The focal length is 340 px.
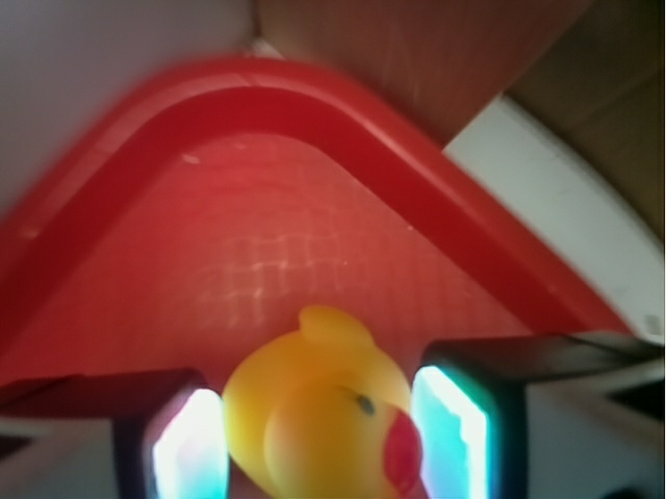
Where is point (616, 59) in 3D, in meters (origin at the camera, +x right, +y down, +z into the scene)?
(0.091, -0.059, 0.092)

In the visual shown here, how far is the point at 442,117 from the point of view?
98mm

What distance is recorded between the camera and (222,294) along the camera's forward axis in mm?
120

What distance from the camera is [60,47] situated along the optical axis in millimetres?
81

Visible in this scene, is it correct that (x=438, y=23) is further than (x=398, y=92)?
No

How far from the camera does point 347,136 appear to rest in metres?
0.116

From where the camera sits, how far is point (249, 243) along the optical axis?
122mm

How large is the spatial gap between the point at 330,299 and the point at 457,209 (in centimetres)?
5.3

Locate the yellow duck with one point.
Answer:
(323,417)

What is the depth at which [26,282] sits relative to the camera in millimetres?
104

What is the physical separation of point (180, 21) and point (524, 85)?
4.84 inches

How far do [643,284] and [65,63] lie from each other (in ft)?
0.731

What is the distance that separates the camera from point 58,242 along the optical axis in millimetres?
106

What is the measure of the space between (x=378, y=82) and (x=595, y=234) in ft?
0.358

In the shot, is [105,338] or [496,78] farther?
[105,338]

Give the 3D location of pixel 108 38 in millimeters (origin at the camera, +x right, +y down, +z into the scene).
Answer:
(-58, -60, 90)

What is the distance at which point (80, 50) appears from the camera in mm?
86
